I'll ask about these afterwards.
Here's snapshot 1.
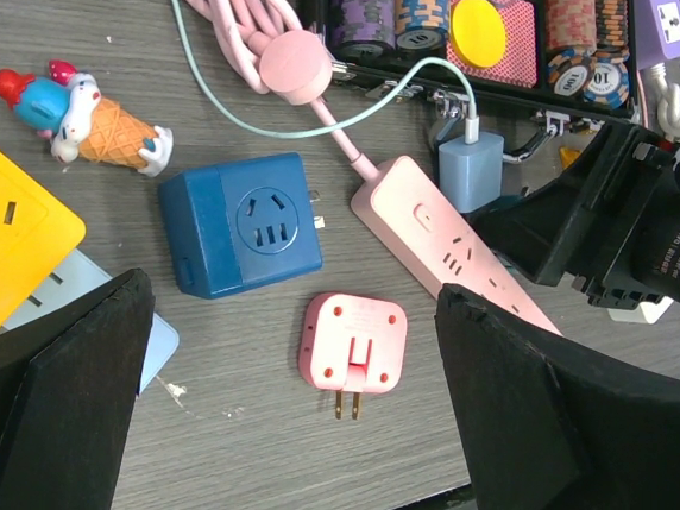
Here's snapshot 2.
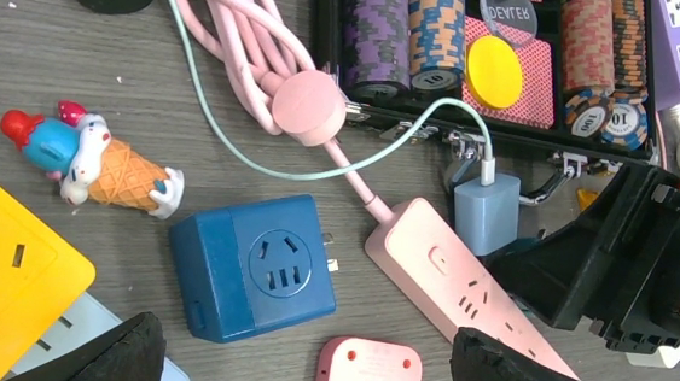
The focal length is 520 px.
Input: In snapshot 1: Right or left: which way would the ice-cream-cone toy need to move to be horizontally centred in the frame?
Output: right
